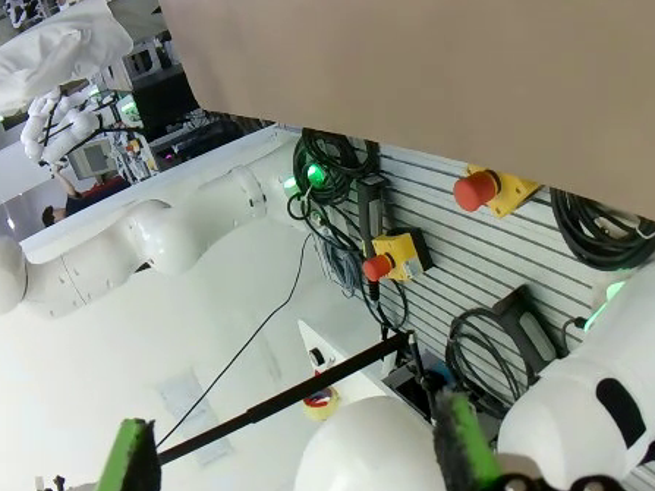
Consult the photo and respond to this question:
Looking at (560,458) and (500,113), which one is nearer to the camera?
(560,458)

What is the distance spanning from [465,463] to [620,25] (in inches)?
11.21

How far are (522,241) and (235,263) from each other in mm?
1653

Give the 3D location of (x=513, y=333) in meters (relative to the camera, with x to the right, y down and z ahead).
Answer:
(0.254, 0.117, 0.680)

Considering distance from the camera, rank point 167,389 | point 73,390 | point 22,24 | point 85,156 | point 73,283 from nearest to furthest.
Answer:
point 73,283 → point 73,390 → point 167,389 → point 85,156 → point 22,24

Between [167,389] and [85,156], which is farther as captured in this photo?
[85,156]

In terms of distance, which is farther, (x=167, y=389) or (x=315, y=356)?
(x=167, y=389)

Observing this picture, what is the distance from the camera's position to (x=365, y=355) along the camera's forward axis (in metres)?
0.786

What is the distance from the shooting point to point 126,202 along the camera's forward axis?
1947 millimetres

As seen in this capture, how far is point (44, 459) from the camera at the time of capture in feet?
6.336

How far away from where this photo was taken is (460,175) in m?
0.698

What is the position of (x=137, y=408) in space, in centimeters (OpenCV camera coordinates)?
(-82.2, 70.0, 210.2)

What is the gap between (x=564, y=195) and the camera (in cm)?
51.7

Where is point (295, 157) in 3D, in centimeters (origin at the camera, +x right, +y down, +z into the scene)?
(-6.2, -17.3, 102.2)

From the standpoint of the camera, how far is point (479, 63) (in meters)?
0.394

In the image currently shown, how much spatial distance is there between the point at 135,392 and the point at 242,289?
0.645 m

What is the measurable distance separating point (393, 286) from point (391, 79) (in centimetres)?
57.6

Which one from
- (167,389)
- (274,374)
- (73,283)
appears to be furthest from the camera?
(274,374)

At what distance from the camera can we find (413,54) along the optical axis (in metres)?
0.459

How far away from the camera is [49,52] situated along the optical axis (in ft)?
5.273

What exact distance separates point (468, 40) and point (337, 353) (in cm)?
91.1

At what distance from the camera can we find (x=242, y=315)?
2.257 meters

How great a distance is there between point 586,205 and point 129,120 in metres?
2.798
